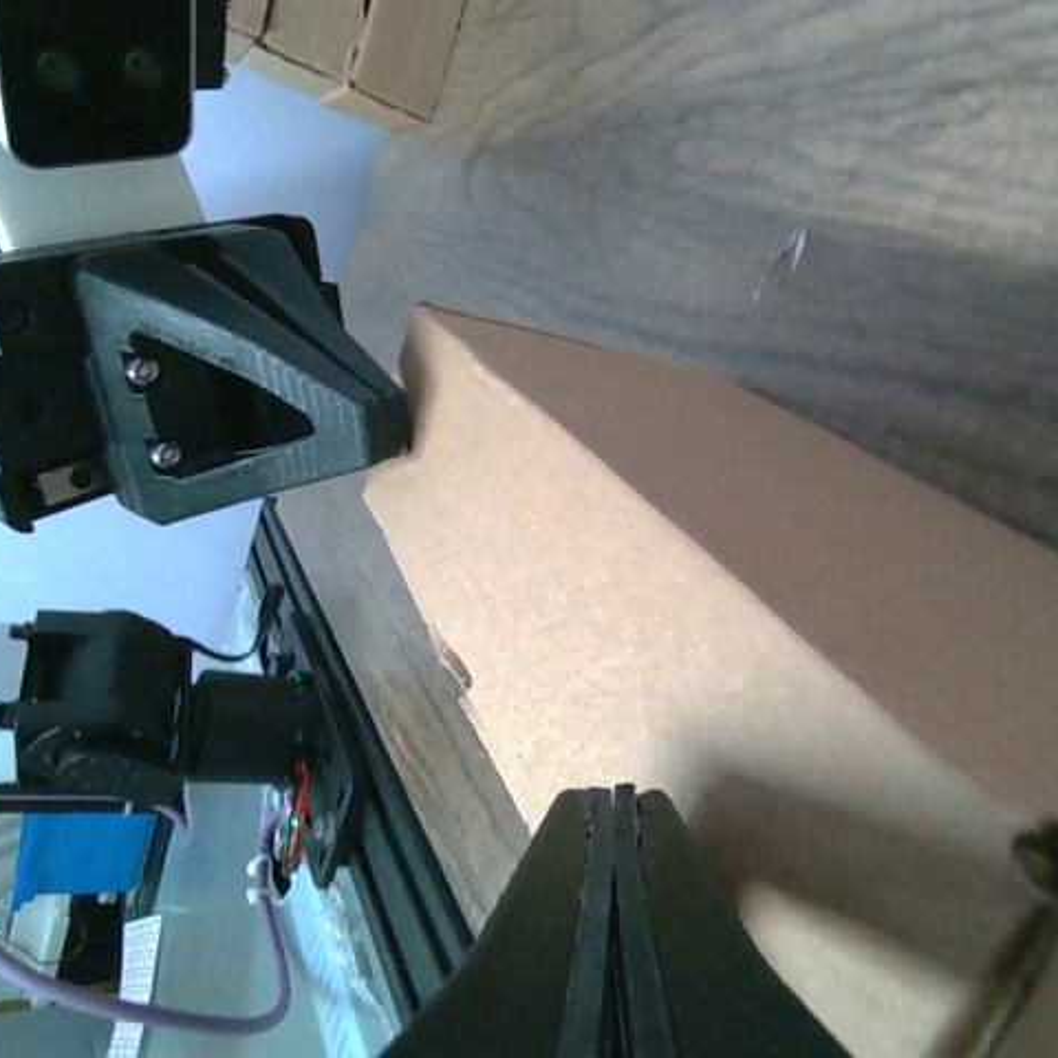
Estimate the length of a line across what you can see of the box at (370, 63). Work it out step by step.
Physical size ≈ 12.5 cm
Opposite edges: (245, 63), (446, 63)
Size in the image = 446 − 245 = 201 px
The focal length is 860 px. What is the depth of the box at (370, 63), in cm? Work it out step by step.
Distance from the camera = focal length × physical size / size in the image = 860 × 12.5 / 201 = 53.5 cm
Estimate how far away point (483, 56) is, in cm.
48.0
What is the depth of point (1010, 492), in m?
0.17
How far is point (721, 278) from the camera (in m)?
0.26
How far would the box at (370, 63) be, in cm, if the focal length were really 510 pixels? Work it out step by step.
Distance from the camera = focal length × physical size / size in the image = 510 × 12.5 / 201 = 31.7 cm
